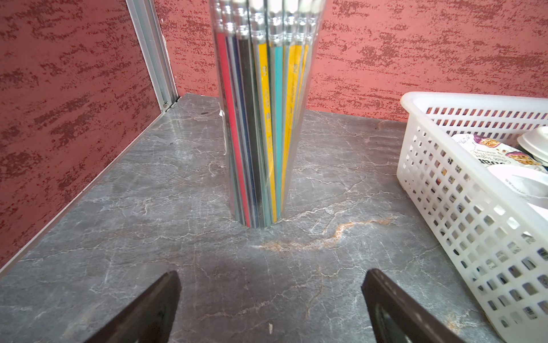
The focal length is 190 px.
### Find the distance between the blue-capped pencil tube at [260, 133] and the camera.
Approx. 0.136m

### Please tell me the depth of point [293, 196] as seen from the camera.
Approx. 0.253m

### Give me the depth of point [211, 144].
Approx. 0.316m

### Is point [261, 189] nearer to the point the photo was taken from than point [418, 157]?
Yes

### depth of point [326, 127]
Approx. 0.376m

